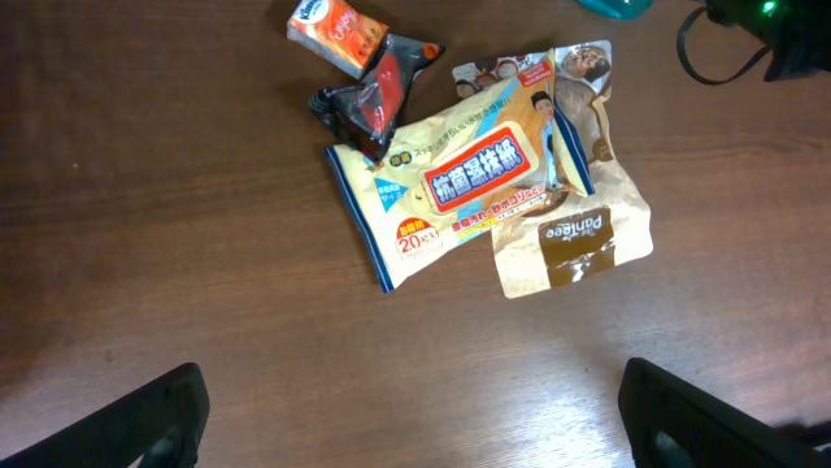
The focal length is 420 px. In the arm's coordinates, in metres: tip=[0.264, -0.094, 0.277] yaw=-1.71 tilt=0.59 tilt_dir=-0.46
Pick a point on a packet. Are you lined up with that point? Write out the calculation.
Packet: pixel (460, 177)
Going straight down, the gripper lands at: (348, 303)
Error right in the picture ~ 0.089 m
Error up in the picture ~ 0.108 m
Picture right, in the arm's axes = (cos(yaw), sin(yaw)) = (cos(-1.71), sin(-1.71)) = (-0.139, -0.990)
Picture up, in the arm's axes = (-sin(yaw), cos(yaw)) = (0.990, -0.139)
Move = error right * picture right + error up * picture up = 0.089 * (-0.139, -0.990) + 0.108 * (0.990, -0.139) = (0.095, -0.103) m
Goal = tip + move = (0.264, -0.094) + (0.095, -0.103) = (0.359, -0.197) m
Length of the move = sqrt(0.095**2 + (-0.103)**2) = 0.140 m
Lined up (within 0.02 m)? 0.140 >= 0.02, so no
